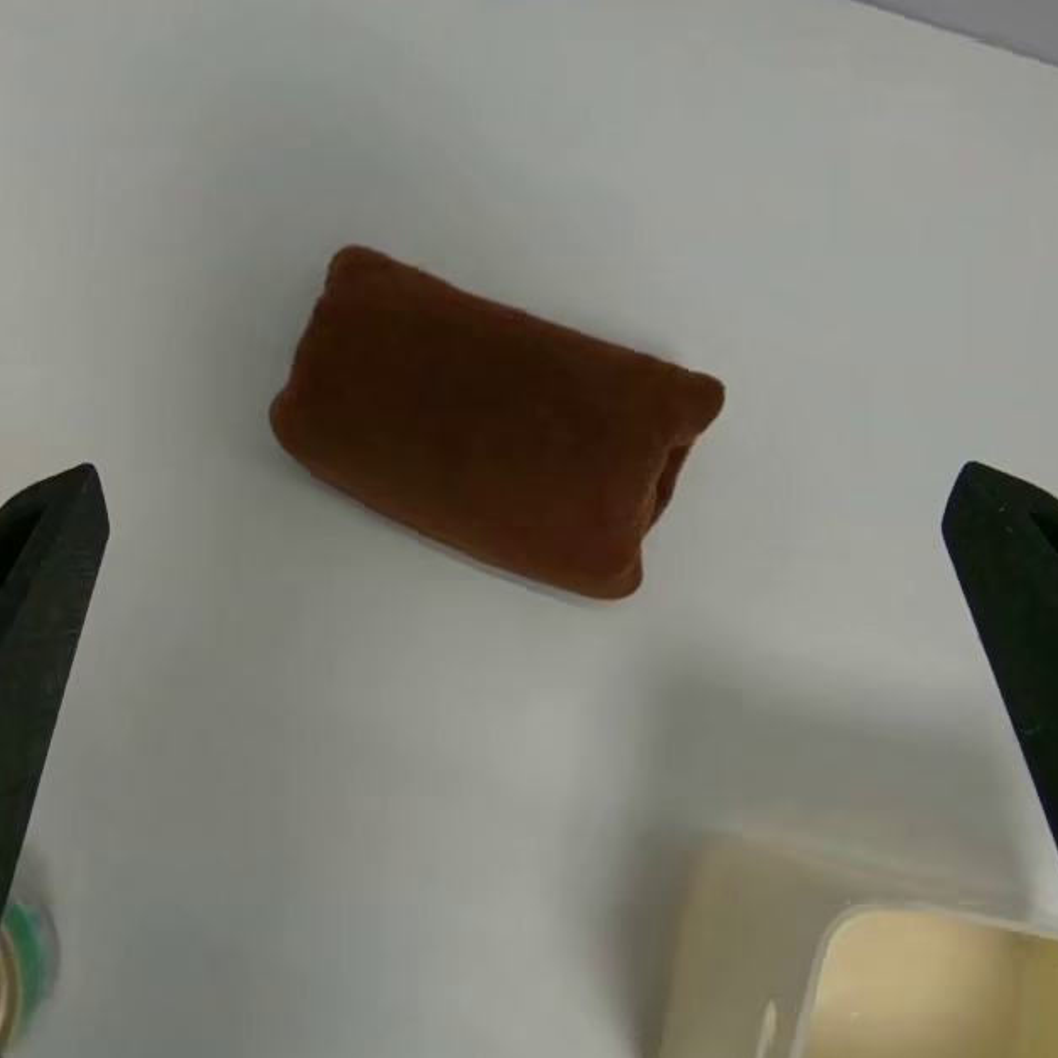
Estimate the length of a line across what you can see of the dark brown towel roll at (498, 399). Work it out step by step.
True size ~ 7.0 cm
Opposite edges: (446, 542), (530, 316)
Size in pixels = sqrt((530 - 446)**2 + (542 - 316)**2) = 241 px
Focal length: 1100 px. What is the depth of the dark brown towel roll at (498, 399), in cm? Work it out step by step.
Depth = focal length * true size / size in pixels = 1100 * 7.0 / 241 = 32.0 cm
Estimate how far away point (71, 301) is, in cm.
37.2
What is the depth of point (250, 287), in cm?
37.2
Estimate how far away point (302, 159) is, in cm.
37.7
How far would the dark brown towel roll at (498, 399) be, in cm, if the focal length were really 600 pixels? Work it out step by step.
Depth = focal length * true size / size in pixels = 600 * 7.0 / 241 = 17.4 cm
